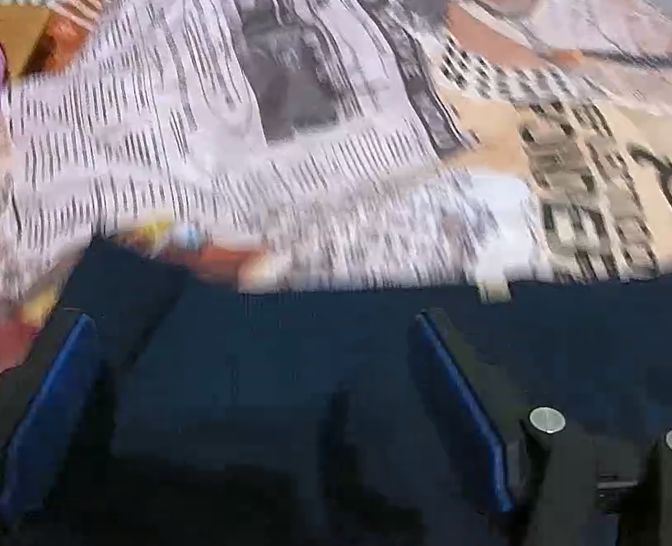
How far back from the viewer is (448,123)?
1.124 feet

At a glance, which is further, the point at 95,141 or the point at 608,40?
the point at 608,40

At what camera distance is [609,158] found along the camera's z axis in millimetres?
287

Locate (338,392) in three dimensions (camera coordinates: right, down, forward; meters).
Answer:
(0.002, 0.043, 0.180)

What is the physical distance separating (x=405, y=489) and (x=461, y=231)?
0.140 meters

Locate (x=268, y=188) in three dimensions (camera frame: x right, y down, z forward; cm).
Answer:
(-3.8, -4.8, 28.0)

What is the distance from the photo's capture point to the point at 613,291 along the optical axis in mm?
226

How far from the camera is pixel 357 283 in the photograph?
241 millimetres

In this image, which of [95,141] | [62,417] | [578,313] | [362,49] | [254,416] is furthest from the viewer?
[362,49]

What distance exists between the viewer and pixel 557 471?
7.0 cm

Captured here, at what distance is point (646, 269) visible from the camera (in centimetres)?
23.2

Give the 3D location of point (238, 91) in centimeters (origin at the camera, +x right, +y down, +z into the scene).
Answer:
(-6.2, -11.7, 30.6)

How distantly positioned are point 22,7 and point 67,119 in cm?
33.0

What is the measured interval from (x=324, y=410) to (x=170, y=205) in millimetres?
139

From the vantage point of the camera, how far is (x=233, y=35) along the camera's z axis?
31.6cm

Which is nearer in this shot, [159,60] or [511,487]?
[511,487]

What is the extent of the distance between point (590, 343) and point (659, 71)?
1.146 ft

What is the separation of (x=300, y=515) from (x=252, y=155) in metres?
0.215

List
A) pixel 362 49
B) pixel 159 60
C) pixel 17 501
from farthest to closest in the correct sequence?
1. pixel 362 49
2. pixel 159 60
3. pixel 17 501

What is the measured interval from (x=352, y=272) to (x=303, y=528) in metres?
0.128

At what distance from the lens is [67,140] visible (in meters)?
0.255

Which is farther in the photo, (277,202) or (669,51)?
(669,51)

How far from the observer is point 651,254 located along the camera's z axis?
237 mm
